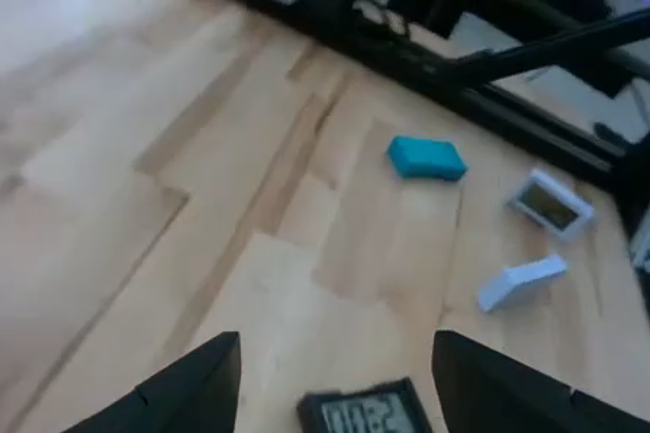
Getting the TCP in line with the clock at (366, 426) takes 23 mm to the right and 94 mm down.
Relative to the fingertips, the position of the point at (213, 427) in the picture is lower.
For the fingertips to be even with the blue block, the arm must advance 295 mm.
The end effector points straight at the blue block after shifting 95 mm to the right and 7 mm up.
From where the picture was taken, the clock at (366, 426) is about 225 mm away.
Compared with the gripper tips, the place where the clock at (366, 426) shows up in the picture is lower.
